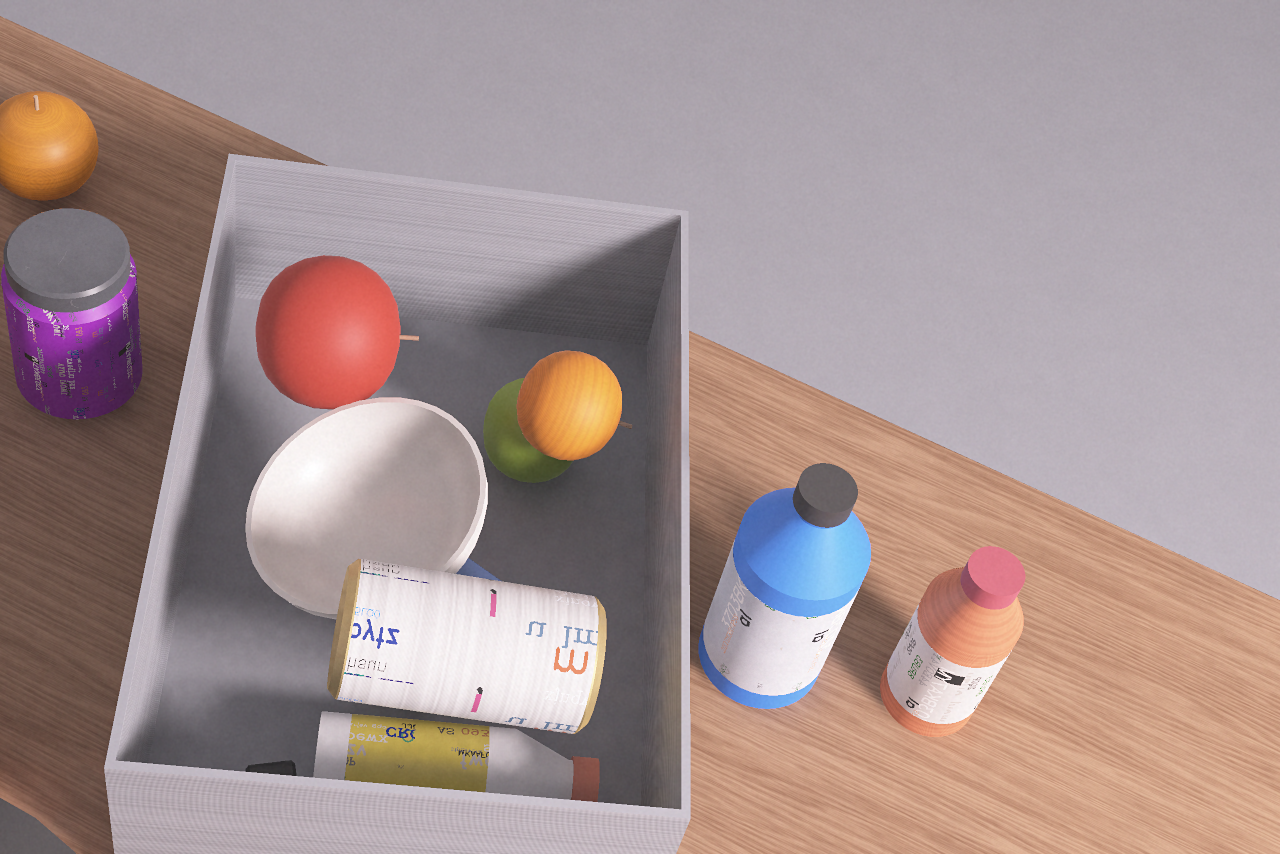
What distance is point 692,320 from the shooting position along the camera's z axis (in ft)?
7.761

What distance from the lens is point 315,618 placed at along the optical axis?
1.035m

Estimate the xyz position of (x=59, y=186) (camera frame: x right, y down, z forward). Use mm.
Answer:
(-349, -145, 1157)

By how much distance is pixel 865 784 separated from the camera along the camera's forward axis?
3.386ft

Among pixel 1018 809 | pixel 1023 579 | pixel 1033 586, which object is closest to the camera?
pixel 1023 579

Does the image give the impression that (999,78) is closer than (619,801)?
No

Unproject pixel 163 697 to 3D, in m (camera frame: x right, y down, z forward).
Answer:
(-0.246, 0.140, 0.992)

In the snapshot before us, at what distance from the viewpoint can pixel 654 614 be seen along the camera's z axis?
102.8 centimetres

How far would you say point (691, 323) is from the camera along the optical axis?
93.00 inches

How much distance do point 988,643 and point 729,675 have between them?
14.2 cm

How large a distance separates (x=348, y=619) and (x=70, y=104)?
458 mm

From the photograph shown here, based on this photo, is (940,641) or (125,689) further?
(940,641)

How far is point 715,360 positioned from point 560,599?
329mm

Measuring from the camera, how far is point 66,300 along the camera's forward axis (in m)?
1.008

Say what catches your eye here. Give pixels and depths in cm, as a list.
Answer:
- bottle [955, 644]: 98.8 cm

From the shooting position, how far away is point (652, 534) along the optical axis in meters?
1.071

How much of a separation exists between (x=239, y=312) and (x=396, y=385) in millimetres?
106

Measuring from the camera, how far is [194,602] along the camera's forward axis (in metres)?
1.029
